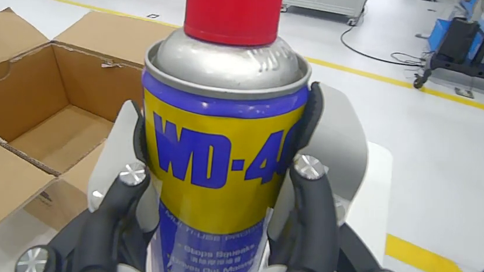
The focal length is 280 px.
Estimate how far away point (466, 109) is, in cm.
182.4
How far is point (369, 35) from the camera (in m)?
2.88
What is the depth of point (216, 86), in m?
0.08
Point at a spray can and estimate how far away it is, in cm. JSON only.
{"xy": [226, 88], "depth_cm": 8.3}
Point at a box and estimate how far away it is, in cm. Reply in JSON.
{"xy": [12, 115], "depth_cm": 52.1}
